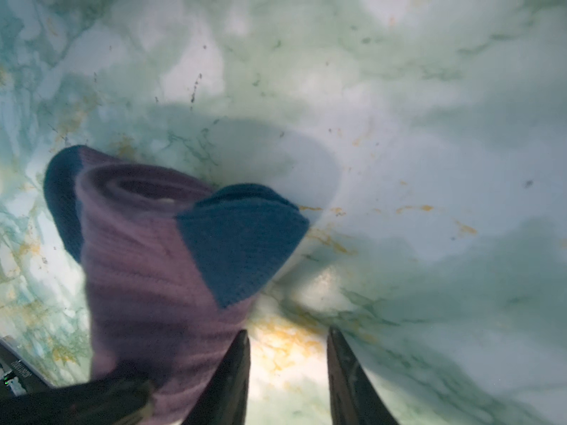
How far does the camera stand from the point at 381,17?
0.224 feet

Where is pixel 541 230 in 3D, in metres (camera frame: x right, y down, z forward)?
(0.069, 0.004, 0.063)

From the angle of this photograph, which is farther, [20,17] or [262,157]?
[20,17]

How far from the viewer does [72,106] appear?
0.148 m

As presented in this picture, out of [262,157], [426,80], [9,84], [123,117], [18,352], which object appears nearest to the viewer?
[426,80]

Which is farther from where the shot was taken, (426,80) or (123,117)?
(123,117)

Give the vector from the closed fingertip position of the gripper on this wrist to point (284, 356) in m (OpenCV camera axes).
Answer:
(0.000, 0.015, 0.018)

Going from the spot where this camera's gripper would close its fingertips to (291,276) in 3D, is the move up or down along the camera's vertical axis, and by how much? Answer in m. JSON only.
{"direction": "up", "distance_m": 0.023}

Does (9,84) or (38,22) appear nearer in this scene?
(38,22)

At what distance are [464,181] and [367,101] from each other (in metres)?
0.036

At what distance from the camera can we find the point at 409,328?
0.277ft

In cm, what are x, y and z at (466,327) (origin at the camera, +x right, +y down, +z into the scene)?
(5.9, 3.4, 7.6)

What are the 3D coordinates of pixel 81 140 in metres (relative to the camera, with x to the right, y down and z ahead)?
(-0.128, -0.043, 0.151)

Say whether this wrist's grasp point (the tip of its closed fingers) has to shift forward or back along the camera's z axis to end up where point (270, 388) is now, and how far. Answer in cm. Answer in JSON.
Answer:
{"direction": "forward", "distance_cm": 2.7}

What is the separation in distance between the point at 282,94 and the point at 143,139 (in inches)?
3.25

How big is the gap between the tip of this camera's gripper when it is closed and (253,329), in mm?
28

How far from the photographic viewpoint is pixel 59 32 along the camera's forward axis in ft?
0.452

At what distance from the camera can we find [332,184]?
0.280 ft

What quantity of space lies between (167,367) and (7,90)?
238 mm

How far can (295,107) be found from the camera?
0.085m

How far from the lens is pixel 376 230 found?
0.269ft

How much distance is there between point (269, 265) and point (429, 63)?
2.91 inches

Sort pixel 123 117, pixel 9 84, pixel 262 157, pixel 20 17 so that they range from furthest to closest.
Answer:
pixel 9 84 → pixel 20 17 → pixel 123 117 → pixel 262 157

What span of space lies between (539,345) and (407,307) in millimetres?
35

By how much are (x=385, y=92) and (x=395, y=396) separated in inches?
4.09

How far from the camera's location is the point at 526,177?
0.203ft

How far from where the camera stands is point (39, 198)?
0.641 ft
